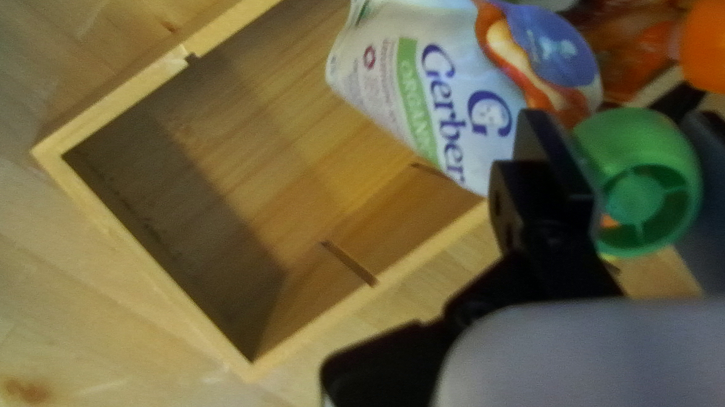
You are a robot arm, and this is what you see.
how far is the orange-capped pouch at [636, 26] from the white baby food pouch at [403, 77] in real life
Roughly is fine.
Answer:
87 mm.
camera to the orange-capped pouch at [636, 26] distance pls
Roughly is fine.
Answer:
223 mm.
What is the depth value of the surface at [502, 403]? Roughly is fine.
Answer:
81 mm.
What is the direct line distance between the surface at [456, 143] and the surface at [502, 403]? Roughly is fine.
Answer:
124 mm.
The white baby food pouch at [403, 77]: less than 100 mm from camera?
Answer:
Nope.
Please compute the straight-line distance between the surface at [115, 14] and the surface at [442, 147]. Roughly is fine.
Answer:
163 mm.
